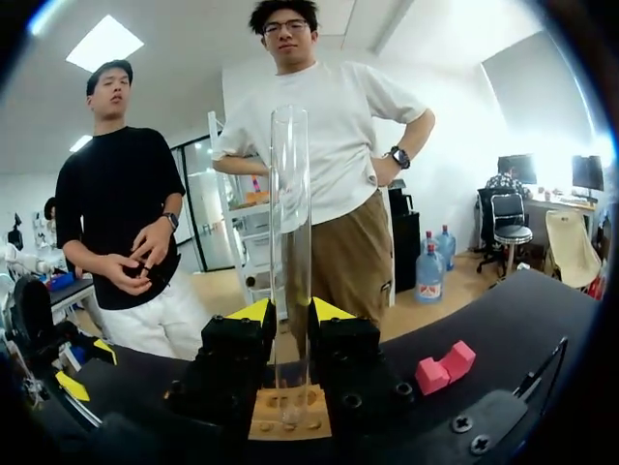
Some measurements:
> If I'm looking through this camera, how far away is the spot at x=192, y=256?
Approximately 3.379 m
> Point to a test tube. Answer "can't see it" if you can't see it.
x=290, y=243
